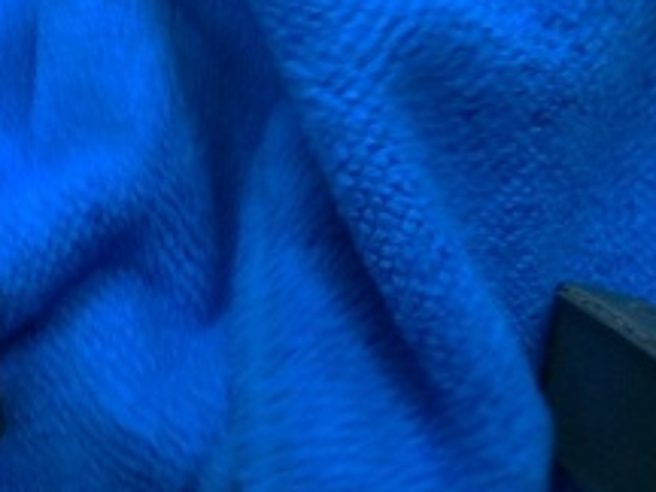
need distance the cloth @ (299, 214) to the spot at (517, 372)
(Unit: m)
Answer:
Straight line: 0.036 m.
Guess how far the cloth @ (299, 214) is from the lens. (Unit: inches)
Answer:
3.8 in from the camera.
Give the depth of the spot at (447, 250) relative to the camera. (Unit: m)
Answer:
Roughly 0.087 m.
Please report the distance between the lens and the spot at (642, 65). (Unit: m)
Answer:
Its depth is about 0.101 m.
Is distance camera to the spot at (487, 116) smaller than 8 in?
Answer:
yes
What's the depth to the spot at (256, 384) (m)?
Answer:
About 0.092 m from the camera.
